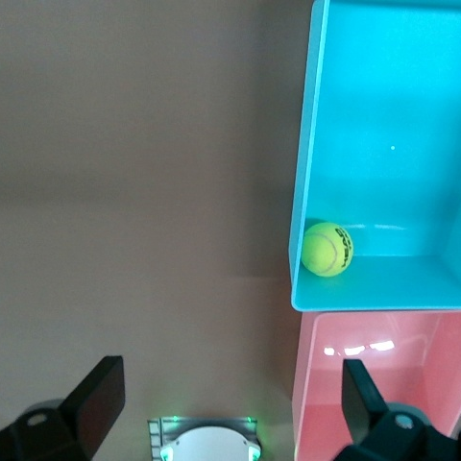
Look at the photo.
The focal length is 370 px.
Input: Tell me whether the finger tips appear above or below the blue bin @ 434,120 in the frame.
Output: below
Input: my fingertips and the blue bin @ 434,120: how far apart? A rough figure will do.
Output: 39 cm
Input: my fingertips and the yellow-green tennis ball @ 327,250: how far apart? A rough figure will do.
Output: 29 cm
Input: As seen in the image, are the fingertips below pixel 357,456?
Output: no
